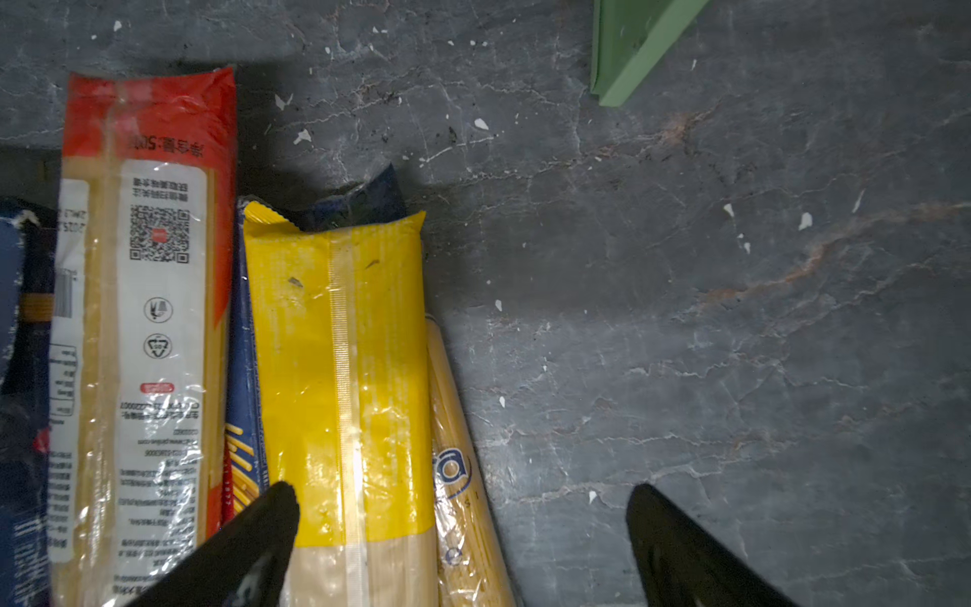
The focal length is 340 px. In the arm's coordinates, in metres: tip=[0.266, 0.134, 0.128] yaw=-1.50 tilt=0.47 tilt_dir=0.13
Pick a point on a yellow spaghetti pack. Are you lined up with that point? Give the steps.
Yellow spaghetti pack: at (342, 368)
Spot straight below the gripper: (466, 389)
Error right in the image ≈ -0.059 m
Error up in the image ≈ 0.022 m
Image right, in the arm's axes = (cos(yaw), sin(yaw)) = (cos(-1.50), sin(-1.50)) = (0.071, -0.997)
Image up, in the arm's axes = (-sin(yaw), cos(yaw)) = (0.997, 0.071)
Move = error right × image right + error up × image up = -0.059 × (0.071, -0.997) + 0.022 × (0.997, 0.071) = (0.018, 0.060) m
Goal = tip + move = (0.266, 0.134) + (0.018, 0.060) = (0.284, 0.194) m
Length of the move = √(0.018² + 0.060²) = 0.063 m
Lined up (within 0.02 m)? 0.063 ≥ 0.02, so no
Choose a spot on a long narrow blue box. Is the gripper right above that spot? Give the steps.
Long narrow blue box: at (243, 357)
Spot straight below the gripper: (466, 389)
Error right in the image ≈ -0.115 m
Error up in the image ≈ 0.025 m
Image right, in the arm's axes = (cos(yaw), sin(yaw)) = (cos(-1.50), sin(-1.50)) = (0.071, -0.997)
Image up, in the arm's axes = (-sin(yaw), cos(yaw)) = (0.997, 0.071)
Move = error right × image right + error up × image up = -0.115 × (0.071, -0.997) + 0.025 × (0.997, 0.071) = (0.017, 0.116) m
Goal = tip + move = (0.266, 0.134) + (0.017, 0.116) = (0.283, 0.250) m
Length of the move = √(0.017² + 0.116²) = 0.117 m
Lined up (within 0.02 m)? 0.117 ≥ 0.02, so no
